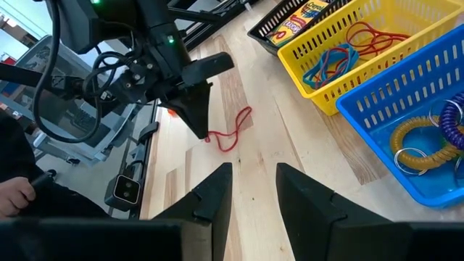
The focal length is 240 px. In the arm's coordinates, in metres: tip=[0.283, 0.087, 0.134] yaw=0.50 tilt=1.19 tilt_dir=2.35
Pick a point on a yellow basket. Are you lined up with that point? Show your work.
Yellow basket: pixel (421, 18)
Going straight down, the gripper lands at: (344, 252)
Offset right in the picture ≈ 0.152 m
Offset up in the picture ≈ 0.197 m
Picture right, in the arm's axes = (cos(yaw), sin(yaw)) = (cos(0.50), sin(0.50)) = (0.878, 0.479)
Picture up, in the arm's axes = (-sin(yaw), cos(yaw)) = (-0.479, 0.878)
Move = offset right × picture right + offset up × picture up = 0.152 × (0.878, 0.479) + 0.197 × (-0.479, 0.878) = (0.039, 0.246) m
Target = tip + move = (0.283, 0.087) + (0.039, 0.246) = (0.322, 0.333) m
Distance to move = √(0.039² + 0.246²) = 0.249 m
Lined up (within 0.02 m)? 0.249 ≥ 0.02, so no
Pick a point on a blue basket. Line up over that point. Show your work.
Blue basket: pixel (395, 97)
Going straight down, the gripper lands at: (344, 252)
Offset right in the picture ≈ 0.091 m
Offset up in the picture ≈ 0.114 m
Picture right, in the arm's axes = (cos(yaw), sin(yaw)) = (cos(0.50), sin(0.50)) = (0.878, 0.479)
Picture up, in the arm's axes = (-sin(yaw), cos(yaw)) = (-0.479, 0.878)
Move = offset right × picture right + offset up × picture up = 0.091 × (0.878, 0.479) + 0.114 × (-0.479, 0.878) = (0.025, 0.144) m
Target = tip + move = (0.283, 0.087) + (0.025, 0.144) = (0.308, 0.231) m
Distance to move = √(0.025² + 0.144²) = 0.146 m
Lined up before the move (within 0.02 m)? 0.146 ≥ 0.02, so no
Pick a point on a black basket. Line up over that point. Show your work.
Black basket: pixel (272, 22)
Going straight down, the gripper lands at: (344, 252)
Offset right in the picture ≈ 0.003 m
Offset up in the picture ≈ 0.358 m
Picture right, in the arm's axes = (cos(yaw), sin(yaw)) = (cos(0.50), sin(0.50)) = (0.878, 0.479)
Picture up, in the arm's axes = (-sin(yaw), cos(yaw)) = (-0.479, 0.878)
Move = offset right × picture right + offset up × picture up = 0.003 × (0.878, 0.479) + 0.358 × (-0.479, 0.878) = (-0.169, 0.316) m
Target = tip + move = (0.283, 0.087) + (-0.169, 0.316) = (0.114, 0.403) m
Distance to move = √((-0.169)² + 0.316²) = 0.358 m
Lined up before the move (within 0.02 m)? 0.358 ≥ 0.02, so no
